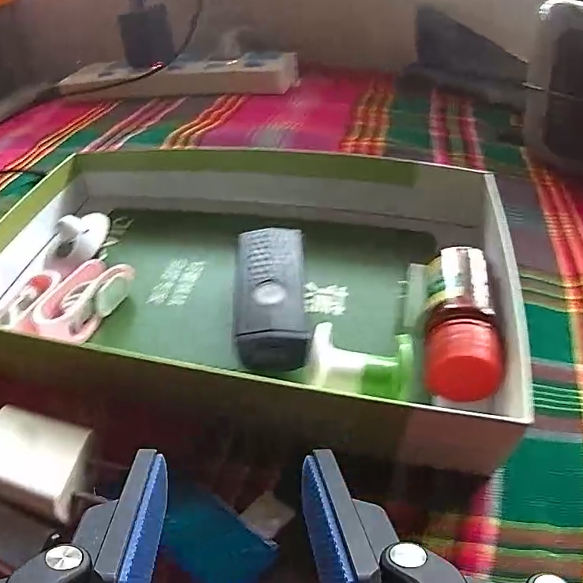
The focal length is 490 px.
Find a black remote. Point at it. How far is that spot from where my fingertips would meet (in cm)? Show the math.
Where the fingertips would meet: pixel (233, 477), depth ≈ 12.9 cm
Black remote: pixel (270, 323), depth ≈ 17.5 cm
Ahead = object depth - fingertip depth = 17.5 - 12.9 = 4.6 cm
Right of the fingertips ≈ 1.4 cm
Down from the fingertips ≈ -4.4 cm
Total distance = sqrt(ahead^2 + right^2 + down^2) = sqrt(4.6^2 + 1.4^2 + (-4.4)^2) = 6.5 cm
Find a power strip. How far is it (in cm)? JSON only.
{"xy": [261, 71], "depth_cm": 40.2}
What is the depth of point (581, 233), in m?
0.235
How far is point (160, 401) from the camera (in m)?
0.172
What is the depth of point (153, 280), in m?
0.235
